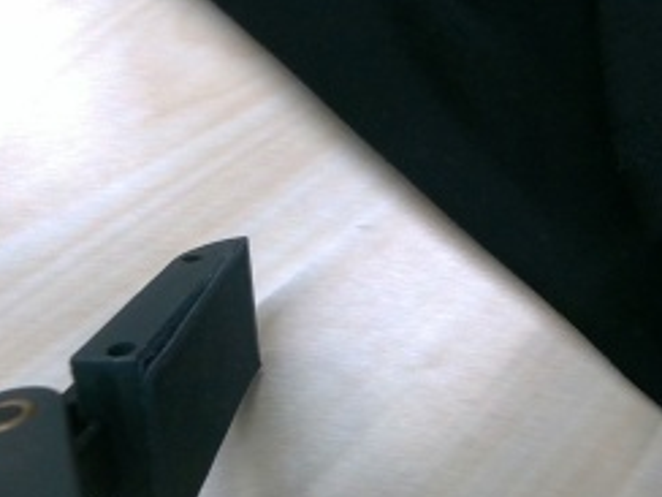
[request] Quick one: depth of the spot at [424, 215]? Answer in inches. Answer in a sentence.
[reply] The range from the camera to the spot at [424, 215] is 4 in.
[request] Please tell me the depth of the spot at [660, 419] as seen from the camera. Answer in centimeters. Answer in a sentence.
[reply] In camera coordinates, the spot at [660, 419] has a depth of 10 cm.
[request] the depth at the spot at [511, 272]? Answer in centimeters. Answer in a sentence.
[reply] In camera coordinates, the spot at [511, 272] has a depth of 10 cm.
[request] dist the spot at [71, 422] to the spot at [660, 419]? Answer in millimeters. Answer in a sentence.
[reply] The distance separating the spot at [71, 422] and the spot at [660, 419] is roughly 92 mm.
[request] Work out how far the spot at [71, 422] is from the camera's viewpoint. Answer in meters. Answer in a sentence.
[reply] The spot at [71, 422] appears at a camera distance of 0.07 m.
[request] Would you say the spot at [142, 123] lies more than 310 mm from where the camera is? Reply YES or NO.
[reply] NO
